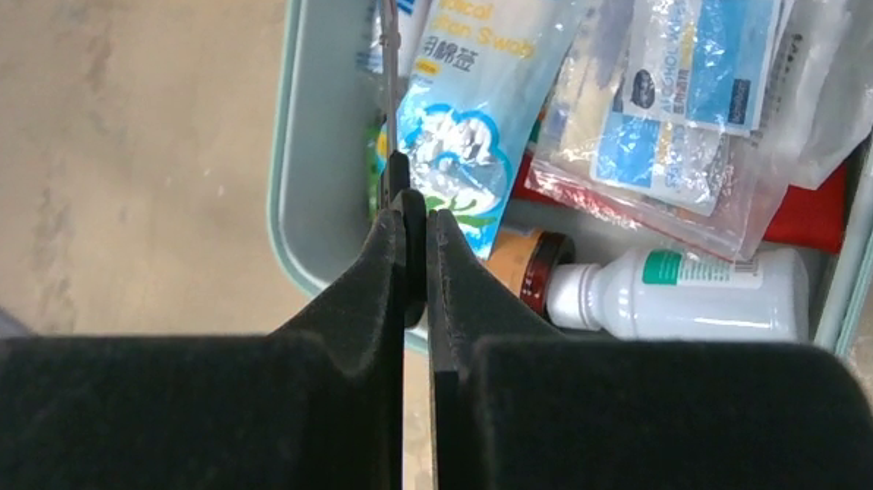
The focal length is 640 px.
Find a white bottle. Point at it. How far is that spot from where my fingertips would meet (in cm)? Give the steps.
Where the fingertips would meet: pixel (417, 218), depth ~ 15.0 cm
White bottle: pixel (661, 296), depth ~ 25.1 cm
Forward = object depth - fingertip depth = 25.1 - 15.0 = 10.1 cm
Right of the fingertips ~ 9.5 cm
Down from the fingertips ~ 4.1 cm
Straight-line distance = sqrt(forward**2 + right**2 + down**2) = sqrt(10.1**2 + 9.5**2 + 4.1**2) = 14.5 cm
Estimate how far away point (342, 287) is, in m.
0.095
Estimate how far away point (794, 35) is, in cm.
21.3
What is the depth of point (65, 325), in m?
0.664
